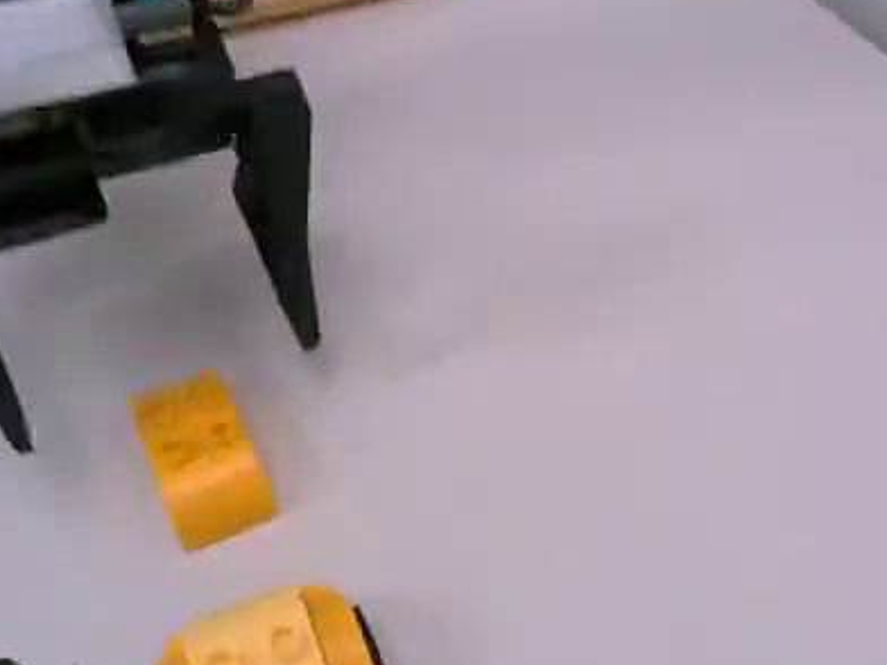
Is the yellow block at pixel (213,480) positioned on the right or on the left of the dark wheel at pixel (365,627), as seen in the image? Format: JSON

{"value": "left"}

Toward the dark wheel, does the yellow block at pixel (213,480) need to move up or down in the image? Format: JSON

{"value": "down"}

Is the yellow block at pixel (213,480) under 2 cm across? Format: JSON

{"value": false}

